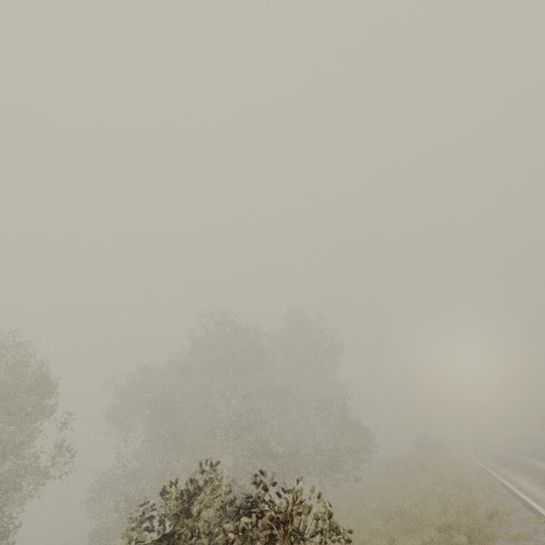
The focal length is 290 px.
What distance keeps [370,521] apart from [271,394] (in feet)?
48.8

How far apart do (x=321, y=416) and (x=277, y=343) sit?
924 centimetres

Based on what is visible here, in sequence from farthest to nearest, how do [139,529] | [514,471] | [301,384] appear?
[301,384], [514,471], [139,529]

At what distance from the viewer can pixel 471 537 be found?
29.4ft

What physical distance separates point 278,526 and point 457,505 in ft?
44.2

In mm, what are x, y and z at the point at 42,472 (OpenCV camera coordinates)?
(-12162, 10846, 15279)

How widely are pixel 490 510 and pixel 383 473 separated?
942 inches

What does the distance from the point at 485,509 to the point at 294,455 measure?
49.0ft

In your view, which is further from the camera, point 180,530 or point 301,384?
point 301,384

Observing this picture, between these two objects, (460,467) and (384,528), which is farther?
(460,467)

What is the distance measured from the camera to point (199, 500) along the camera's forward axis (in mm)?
5544

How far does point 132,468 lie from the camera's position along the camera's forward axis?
92.3 feet

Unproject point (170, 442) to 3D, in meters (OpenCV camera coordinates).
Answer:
(-7.86, 13.59, 22.30)

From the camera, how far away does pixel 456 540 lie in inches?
345

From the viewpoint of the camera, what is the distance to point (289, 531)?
3823mm

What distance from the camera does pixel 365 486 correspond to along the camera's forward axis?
27.0m

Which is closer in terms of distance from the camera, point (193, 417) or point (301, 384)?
point (193, 417)

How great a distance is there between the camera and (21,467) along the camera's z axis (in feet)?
44.1

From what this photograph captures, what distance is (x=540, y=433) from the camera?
3050cm

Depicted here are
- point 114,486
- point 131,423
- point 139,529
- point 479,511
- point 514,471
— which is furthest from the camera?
point 131,423

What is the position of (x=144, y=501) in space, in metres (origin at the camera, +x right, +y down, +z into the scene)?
(-2.74, 5.01, 6.16)

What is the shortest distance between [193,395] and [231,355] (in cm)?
517
